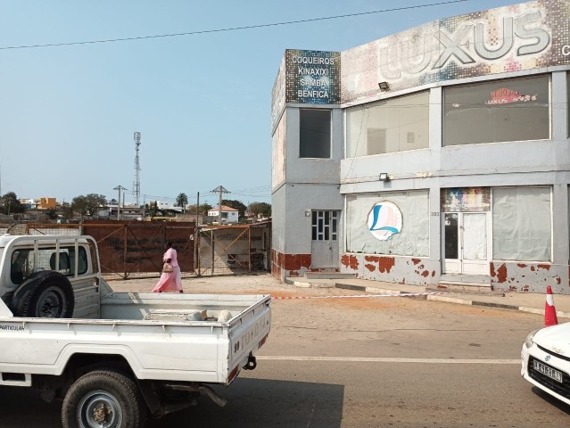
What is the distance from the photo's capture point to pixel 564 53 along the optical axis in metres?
13.0

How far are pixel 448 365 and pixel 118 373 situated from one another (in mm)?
4638

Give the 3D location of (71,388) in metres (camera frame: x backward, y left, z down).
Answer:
(-3.88, 1.79, 1.47)

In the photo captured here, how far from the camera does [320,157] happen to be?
17078 millimetres

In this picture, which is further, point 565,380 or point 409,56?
point 409,56

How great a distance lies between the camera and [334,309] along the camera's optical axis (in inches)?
440

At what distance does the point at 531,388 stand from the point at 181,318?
166 inches

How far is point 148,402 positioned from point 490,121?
13256mm

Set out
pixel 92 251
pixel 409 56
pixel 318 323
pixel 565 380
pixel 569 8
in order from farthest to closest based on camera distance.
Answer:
1. pixel 409 56
2. pixel 569 8
3. pixel 318 323
4. pixel 92 251
5. pixel 565 380

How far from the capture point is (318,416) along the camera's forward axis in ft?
15.3

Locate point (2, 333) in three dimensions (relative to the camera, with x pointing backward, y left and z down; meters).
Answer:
(-3.97, 2.43, 1.02)

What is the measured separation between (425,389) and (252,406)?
207cm

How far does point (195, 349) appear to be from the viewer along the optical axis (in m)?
3.66

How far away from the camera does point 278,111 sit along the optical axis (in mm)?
19016

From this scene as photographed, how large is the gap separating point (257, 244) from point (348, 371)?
1503cm

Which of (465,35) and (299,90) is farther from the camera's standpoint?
(299,90)

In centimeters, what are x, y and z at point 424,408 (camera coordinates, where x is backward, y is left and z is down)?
(-484, -146, 205)

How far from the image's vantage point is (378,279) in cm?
1576

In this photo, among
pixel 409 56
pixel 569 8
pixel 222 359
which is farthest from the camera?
pixel 409 56

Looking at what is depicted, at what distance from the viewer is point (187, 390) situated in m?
3.81

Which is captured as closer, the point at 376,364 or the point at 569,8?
the point at 376,364

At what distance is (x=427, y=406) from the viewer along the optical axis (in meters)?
4.92

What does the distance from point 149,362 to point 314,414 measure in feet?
6.28
